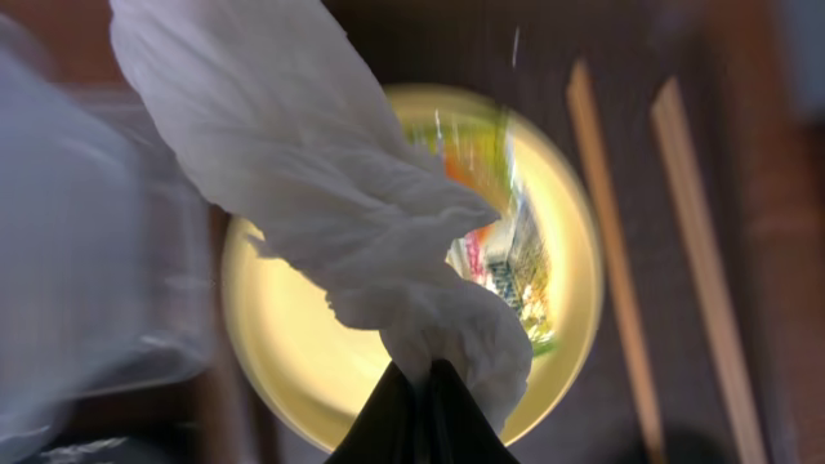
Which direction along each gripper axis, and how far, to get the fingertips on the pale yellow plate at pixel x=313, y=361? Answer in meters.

0.050 metres to the left, 0.078 metres down, 0.089 metres forward

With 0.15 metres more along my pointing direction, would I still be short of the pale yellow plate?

No

